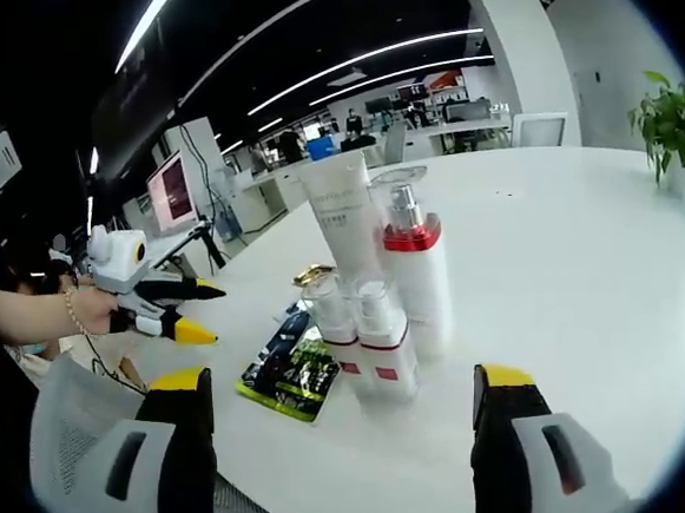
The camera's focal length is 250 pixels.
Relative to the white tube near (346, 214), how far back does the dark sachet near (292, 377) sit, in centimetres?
About 5.7 centimeters.
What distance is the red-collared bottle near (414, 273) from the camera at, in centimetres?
About 16.8 centimeters.
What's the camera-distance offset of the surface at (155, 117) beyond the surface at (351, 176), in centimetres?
About 27.2 centimeters.
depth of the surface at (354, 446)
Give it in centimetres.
About 15.9 centimeters.
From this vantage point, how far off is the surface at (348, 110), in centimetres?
About 509.7 centimeters.
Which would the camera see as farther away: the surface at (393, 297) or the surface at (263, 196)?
The surface at (263, 196).
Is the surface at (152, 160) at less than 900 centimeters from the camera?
Yep.
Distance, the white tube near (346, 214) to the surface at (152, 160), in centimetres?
About 547.4 centimeters.
